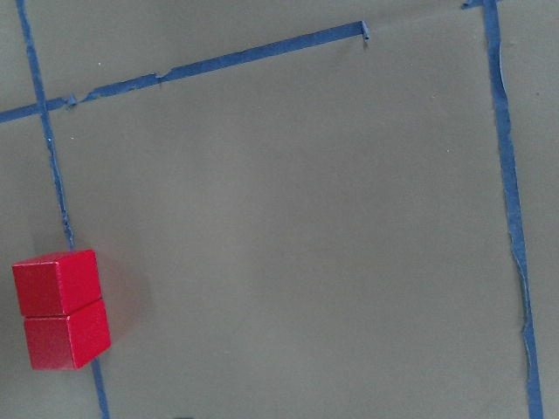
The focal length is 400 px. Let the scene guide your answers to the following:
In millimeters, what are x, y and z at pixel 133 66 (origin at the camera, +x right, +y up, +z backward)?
(-133, 127, -363)

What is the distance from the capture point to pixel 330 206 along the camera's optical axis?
1.109ft

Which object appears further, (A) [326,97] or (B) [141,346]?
(B) [141,346]

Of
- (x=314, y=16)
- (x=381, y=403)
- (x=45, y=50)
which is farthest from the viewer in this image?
(x=45, y=50)

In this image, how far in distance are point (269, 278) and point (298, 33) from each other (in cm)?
20.8

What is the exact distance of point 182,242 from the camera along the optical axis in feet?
1.220

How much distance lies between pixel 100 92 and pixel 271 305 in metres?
0.251

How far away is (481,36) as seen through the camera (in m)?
0.299

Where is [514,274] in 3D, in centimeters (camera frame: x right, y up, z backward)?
(18.1, -5.1, -31.2)

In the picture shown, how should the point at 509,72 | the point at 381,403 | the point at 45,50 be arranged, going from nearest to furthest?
the point at 509,72, the point at 381,403, the point at 45,50

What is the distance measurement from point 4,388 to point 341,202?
420 millimetres

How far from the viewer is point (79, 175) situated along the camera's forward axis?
38.8cm

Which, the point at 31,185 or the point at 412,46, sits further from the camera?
the point at 31,185

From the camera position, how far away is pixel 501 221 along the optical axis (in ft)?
1.017

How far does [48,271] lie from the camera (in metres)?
0.348

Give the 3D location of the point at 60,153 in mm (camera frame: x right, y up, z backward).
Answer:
(-213, 53, -390)

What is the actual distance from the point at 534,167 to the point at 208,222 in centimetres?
26.6

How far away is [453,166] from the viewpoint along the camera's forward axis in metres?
0.313

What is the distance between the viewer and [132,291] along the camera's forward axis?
0.390 m

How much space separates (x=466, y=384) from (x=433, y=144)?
0.197 m

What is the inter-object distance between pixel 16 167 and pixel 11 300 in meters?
0.141

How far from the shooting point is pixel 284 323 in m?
0.358

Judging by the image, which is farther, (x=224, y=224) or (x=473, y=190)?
(x=224, y=224)
